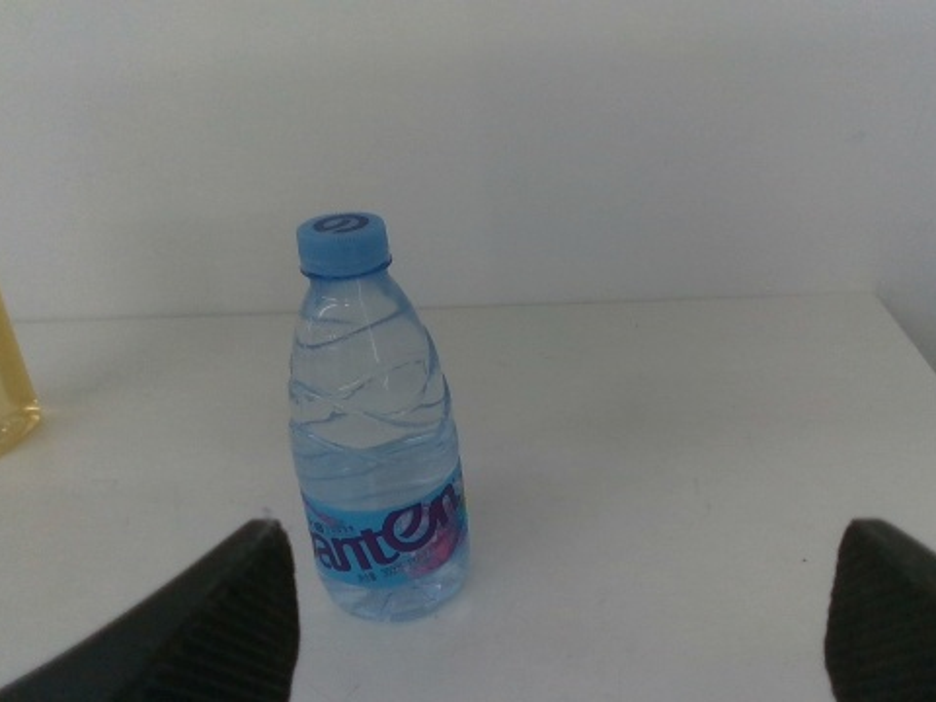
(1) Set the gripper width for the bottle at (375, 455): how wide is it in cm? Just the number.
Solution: 6.2
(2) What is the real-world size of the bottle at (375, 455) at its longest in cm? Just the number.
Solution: 16.6
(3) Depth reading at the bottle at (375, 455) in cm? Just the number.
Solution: 32.8
